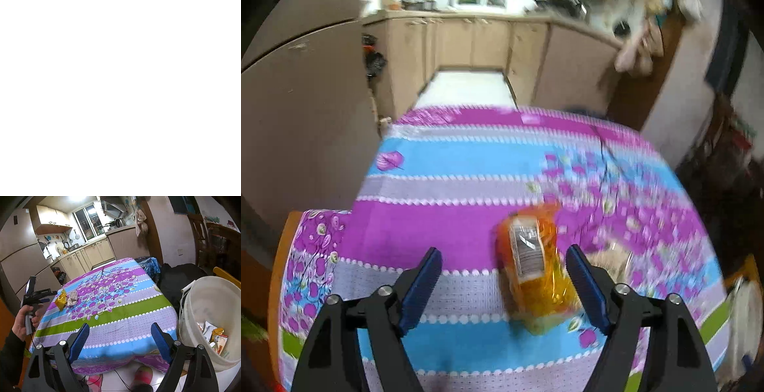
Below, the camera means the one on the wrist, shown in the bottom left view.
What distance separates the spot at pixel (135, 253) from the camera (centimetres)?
121.5 cm

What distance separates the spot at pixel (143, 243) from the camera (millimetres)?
1124 mm

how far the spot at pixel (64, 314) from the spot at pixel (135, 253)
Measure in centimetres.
123.3 cm

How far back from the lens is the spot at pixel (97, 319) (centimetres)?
24.4 cm

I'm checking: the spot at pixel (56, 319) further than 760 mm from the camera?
nope

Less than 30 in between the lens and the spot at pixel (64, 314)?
yep

